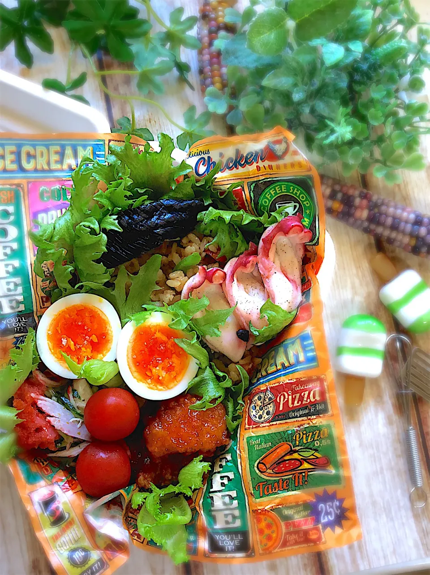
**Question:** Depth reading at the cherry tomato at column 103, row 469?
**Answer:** 39.5 cm.

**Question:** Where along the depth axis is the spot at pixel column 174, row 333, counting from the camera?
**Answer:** 41.1 cm.

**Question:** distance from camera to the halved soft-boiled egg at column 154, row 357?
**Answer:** 41.1 cm.

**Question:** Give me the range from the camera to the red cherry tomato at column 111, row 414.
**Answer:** 39.7 cm.

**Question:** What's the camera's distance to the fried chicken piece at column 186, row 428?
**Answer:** 39.8 cm.

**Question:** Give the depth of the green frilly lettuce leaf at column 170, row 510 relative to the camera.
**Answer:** 39.1 cm.

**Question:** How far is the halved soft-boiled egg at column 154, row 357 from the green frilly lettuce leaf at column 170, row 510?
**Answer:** 8.2 cm.

